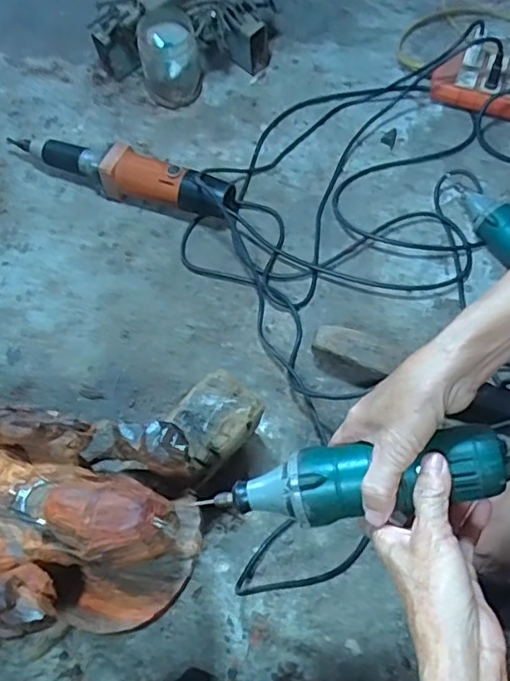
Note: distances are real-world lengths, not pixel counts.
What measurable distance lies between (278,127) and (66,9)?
548 mm

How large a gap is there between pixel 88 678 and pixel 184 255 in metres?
0.543

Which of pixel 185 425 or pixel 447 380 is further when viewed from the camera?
pixel 185 425

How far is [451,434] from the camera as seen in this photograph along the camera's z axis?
0.404 meters

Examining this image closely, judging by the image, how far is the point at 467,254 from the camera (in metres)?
0.799

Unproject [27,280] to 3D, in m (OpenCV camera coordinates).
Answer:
(-0.334, -0.087, 0.838)

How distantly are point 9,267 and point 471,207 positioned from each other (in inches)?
26.93

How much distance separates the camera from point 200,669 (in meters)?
0.590

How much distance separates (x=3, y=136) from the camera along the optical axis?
98.4 centimetres

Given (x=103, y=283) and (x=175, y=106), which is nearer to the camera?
(x=103, y=283)

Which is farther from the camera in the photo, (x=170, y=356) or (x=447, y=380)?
(x=170, y=356)

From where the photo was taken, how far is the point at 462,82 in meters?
0.930

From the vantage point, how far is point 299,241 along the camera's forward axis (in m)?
0.852

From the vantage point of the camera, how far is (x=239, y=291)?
2.654ft

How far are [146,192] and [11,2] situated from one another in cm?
63.0

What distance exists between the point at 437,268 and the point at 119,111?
2.011ft

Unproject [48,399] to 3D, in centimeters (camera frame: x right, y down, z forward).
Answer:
(-27.0, 7.7, 74.7)

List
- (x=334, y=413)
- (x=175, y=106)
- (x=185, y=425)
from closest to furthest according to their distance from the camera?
1. (x=185, y=425)
2. (x=334, y=413)
3. (x=175, y=106)

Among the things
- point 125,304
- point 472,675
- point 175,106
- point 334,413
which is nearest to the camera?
point 472,675

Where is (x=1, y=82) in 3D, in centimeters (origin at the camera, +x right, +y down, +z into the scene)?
(-45.9, -46.7, 103.8)

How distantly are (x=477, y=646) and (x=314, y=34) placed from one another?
1.054 m

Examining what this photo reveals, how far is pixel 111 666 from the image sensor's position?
0.593 meters

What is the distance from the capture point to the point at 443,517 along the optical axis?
14.30 inches
